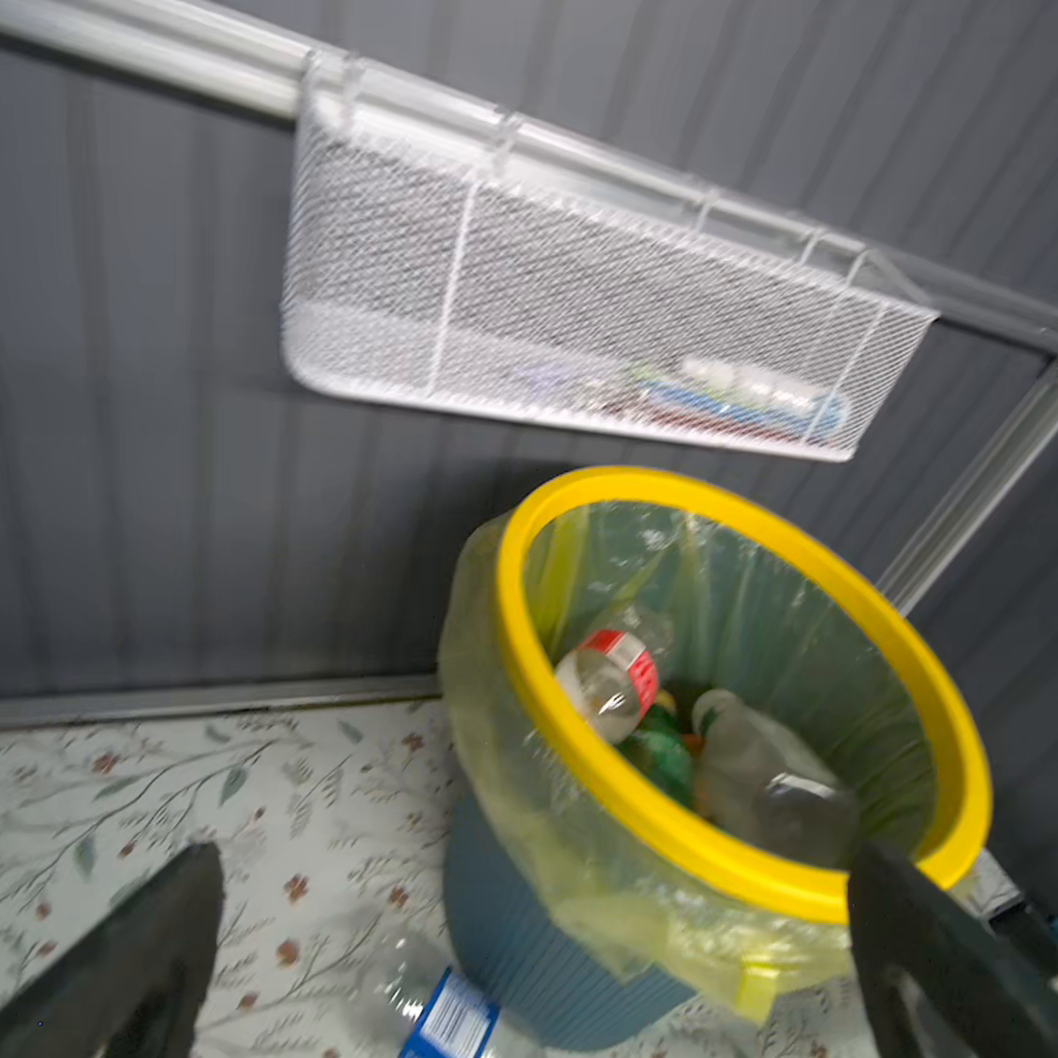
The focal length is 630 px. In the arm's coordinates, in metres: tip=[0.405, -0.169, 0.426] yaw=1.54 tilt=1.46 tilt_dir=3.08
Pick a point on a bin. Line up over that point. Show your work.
Bin: pixel (690, 912)
Where the gripper would land: below the picture
Offset right in the picture ≈ 0.099 m
Offset up in the picture ≈ 0.068 m
Picture right, in the arm's axes = (cos(yaw), sin(yaw)) = (cos(1.54), sin(1.54)) = (0.031, 1.000)
Picture up, in the arm's axes = (-sin(yaw), cos(yaw)) = (-1.000, 0.031)
Move = offset right * picture right + offset up * picture up = 0.099 * (0.031, 1.000) + 0.068 * (-1.000, 0.031) = (-0.065, 0.101) m
New position = tip + move = (0.405, -0.169) + (-0.065, 0.101) = (0.340, -0.068) m
Distance to move = sqrt((-0.065)^2 + 0.101^2) = 0.120 m
Lined up before the move (within 0.02 m)? 0.120 >= 0.02, so no
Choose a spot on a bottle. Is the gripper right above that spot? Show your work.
Bottle: pixel (771, 795)
Where the gripper would land: below the picture
Offset right in the picture ≈ 0.191 m
Offset up in the picture ≈ 0.160 m
Picture right, in the arm's axes = (cos(yaw), sin(yaw)) = (cos(1.54), sin(1.54)) = (0.031, 1.000)
Picture up, in the arm's axes = (-sin(yaw), cos(yaw)) = (-1.000, 0.031)
Move = offset right * picture right + offset up * picture up = 0.191 * (0.031, 1.000) + 0.160 * (-1.000, 0.031) = (-0.154, 0.196) m
New position = tip + move = (0.405, -0.169) + (-0.154, 0.196) = (0.251, 0.027) m
Distance to move = sqrt((-0.154)^2 + 0.196^2) = 0.249 m
Lined up (within 0.02 m)? 0.249 >= 0.02, so no
